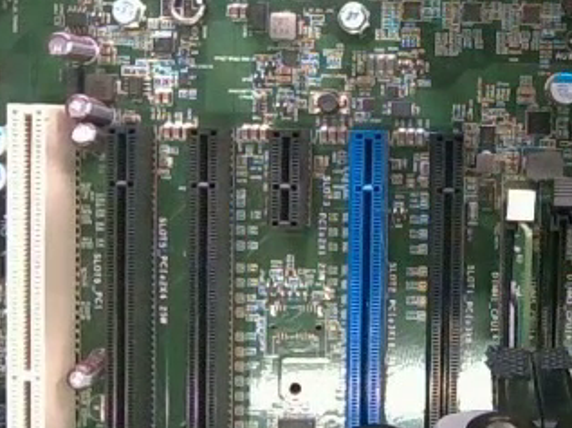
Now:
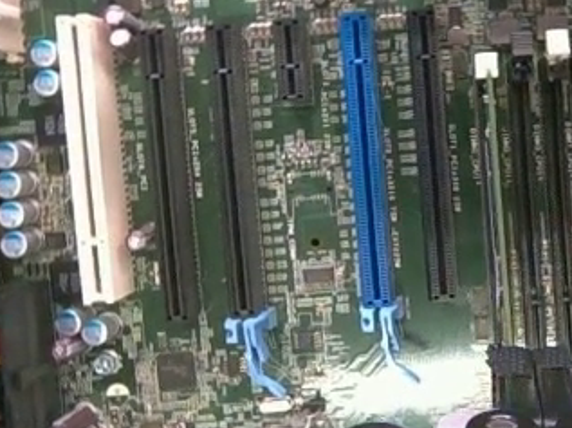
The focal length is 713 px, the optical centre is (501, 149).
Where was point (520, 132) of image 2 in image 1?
[551, 281]
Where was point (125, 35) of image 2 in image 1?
[90, 131]
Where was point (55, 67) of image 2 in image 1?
[2, 160]
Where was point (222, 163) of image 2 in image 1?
[194, 288]
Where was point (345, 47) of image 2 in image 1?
[353, 169]
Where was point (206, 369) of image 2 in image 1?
out of view
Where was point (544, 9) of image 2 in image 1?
out of view
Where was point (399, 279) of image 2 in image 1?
out of view
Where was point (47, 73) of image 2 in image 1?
out of view
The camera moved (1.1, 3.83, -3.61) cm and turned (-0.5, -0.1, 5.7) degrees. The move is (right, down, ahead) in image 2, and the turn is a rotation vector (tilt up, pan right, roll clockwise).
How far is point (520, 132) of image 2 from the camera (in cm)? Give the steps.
In image 1: (551, 281)
Lens distortion: small
Corrected for the turn = (551, 281) rotated by (0.5, 0.1, -5.7) degrees = (565, 269)
Parallax in y = 269 - 132 = 137 px
Pixels from centre = 269 - 149 = 120 px
Depth = (focal length * move down - pixels from centre * move ahead) / parallax = (713 * 3.83 - 120 * (-3.61)) / 137 = (2730.79 - (-433.2)) / 137 = 3163.99 / 137 = 23.1 cm
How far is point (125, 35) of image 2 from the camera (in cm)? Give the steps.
In image 1: (90, 131)
Lens distortion: small
Corrected for the turn = (90, 131) rotated by (0.5, 0.1, -5.7) degrees = (92, 166)
Parallax in y = 166 - 35 = 131 px
Pixels from centre = 166 - 149 = 17 px
Depth = (focal length * move down - pixels from centre * move ahead) / parallax = (713 * 3.83 - 17 * (-3.61)) / 131 = (2730.79 - (-61.37)) / 131 = 2792.16 / 131 = 21.3 cm
